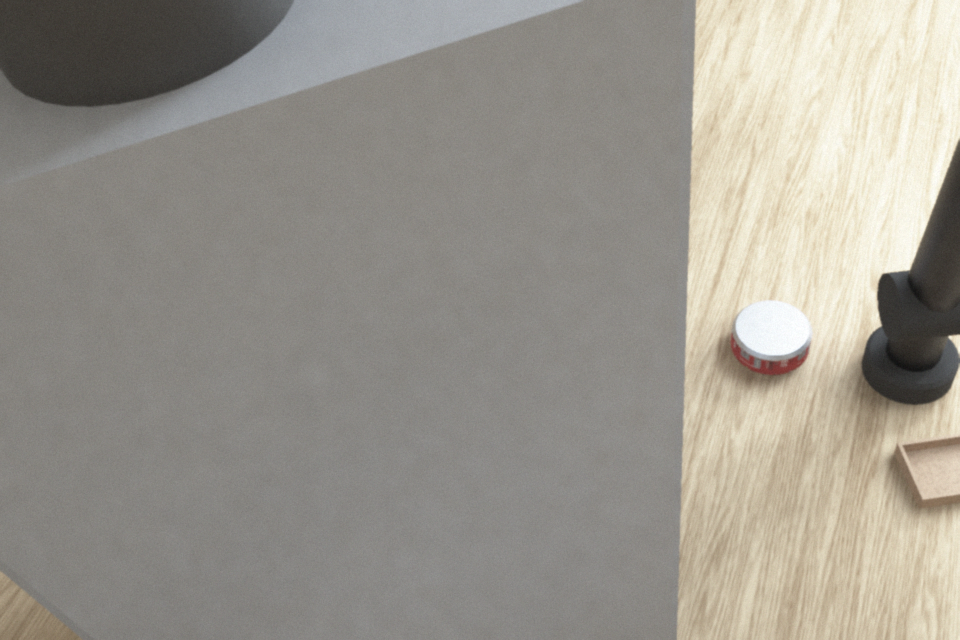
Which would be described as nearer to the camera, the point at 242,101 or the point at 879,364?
the point at 242,101

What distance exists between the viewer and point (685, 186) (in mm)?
388

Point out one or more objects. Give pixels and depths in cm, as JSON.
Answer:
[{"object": "can", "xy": [771, 337], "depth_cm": 102.8}]

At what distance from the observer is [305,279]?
0.35 meters

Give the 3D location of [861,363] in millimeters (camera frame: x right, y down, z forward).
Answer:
(415, 47, 1026)

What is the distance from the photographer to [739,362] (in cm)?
105.0

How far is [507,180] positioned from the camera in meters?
0.35

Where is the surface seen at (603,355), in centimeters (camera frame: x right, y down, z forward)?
(5.8, 1.7, 44.7)

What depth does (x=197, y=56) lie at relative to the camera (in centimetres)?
30.3

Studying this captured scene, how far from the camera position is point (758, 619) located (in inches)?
34.19

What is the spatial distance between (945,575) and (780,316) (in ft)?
1.02

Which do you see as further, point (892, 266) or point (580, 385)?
point (892, 266)

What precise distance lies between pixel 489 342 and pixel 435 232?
0.07 m

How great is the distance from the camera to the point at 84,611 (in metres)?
0.46

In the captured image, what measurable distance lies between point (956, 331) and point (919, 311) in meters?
0.05

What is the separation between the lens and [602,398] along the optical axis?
0.47 m

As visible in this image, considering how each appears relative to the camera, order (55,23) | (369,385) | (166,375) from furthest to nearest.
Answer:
1. (369,385)
2. (166,375)
3. (55,23)

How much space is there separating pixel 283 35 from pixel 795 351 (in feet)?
2.67
